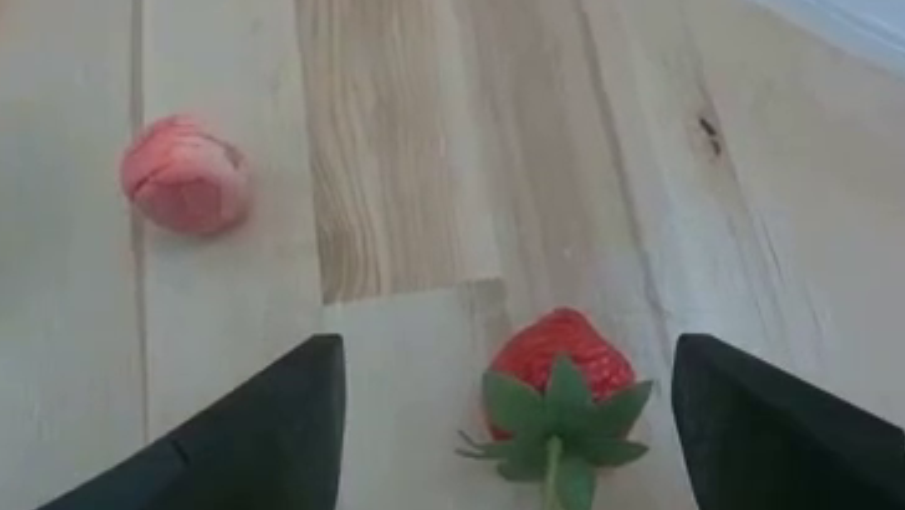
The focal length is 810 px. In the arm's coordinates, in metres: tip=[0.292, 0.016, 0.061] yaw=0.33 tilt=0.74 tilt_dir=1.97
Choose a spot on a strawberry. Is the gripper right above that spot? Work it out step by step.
Strawberry: at (563, 379)
Spot straight below the gripper: (508, 421)
Offset right in the image: about 0.011 m
Offset up in the image: about 0.007 m
Image right, in the arm's axes = (cos(yaw), sin(yaw)) = (cos(0.33), sin(0.33)) = (0.946, 0.324)
Image up, in the arm's axes = (-sin(yaw), cos(yaw)) = (-0.324, 0.946)
Move = offset right * image right + offset up * image up = 0.011 * (0.946, 0.324) + 0.007 * (-0.324, 0.946) = (0.008, 0.010) m
Target = tip + move = (0.292, 0.016) + (0.008, 0.010) = (0.300, 0.026) m
Distance to move = sqrt(0.008^2 + 0.010^2) = 0.013 m
Lined up (within 0.02 m)? 0.013 < 0.02, so yes
